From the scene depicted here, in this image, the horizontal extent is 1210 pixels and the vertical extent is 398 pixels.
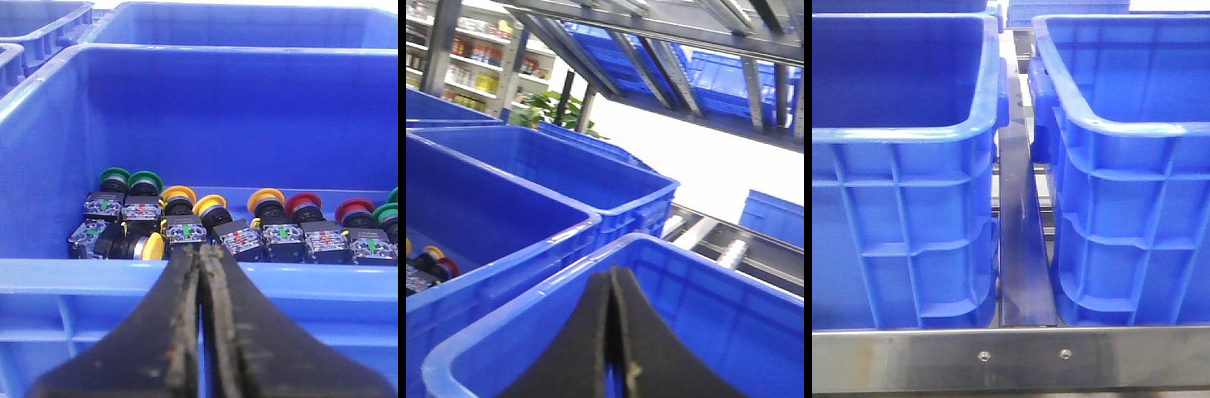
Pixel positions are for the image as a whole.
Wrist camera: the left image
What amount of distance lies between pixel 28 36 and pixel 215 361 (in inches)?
17.01

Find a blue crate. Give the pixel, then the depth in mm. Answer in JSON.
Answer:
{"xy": [31, 274], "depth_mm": 135}

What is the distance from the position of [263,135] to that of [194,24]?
0.334 meters

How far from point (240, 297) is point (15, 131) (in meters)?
0.216

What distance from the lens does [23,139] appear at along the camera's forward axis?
26.7cm

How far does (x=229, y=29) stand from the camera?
2.236ft

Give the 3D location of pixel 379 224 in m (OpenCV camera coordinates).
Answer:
(0.175, 0.024, 0.399)

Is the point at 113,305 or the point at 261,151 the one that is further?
the point at 261,151

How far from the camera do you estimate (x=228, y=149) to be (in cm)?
45.1

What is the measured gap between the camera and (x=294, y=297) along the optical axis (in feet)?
0.456

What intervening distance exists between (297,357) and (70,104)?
0.338m

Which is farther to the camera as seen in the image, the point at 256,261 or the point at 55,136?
the point at 256,261

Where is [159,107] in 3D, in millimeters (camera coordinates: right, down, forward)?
(-42, -96, 424)

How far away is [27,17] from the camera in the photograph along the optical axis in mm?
662

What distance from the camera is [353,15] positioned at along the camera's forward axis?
67.2cm

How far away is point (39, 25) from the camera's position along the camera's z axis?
2.189 feet

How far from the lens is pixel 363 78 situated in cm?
40.9

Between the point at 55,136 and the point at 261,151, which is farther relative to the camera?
the point at 261,151
